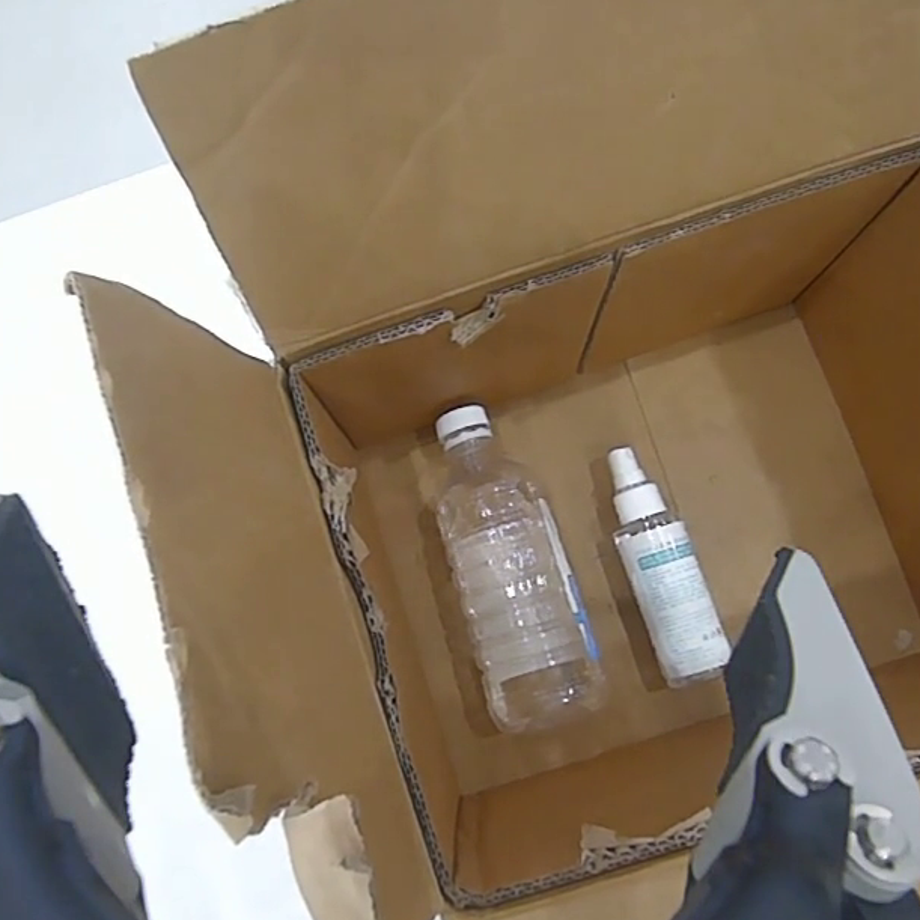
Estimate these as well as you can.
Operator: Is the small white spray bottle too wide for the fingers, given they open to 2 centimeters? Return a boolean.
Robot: true
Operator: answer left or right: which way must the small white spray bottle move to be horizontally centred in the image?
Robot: left
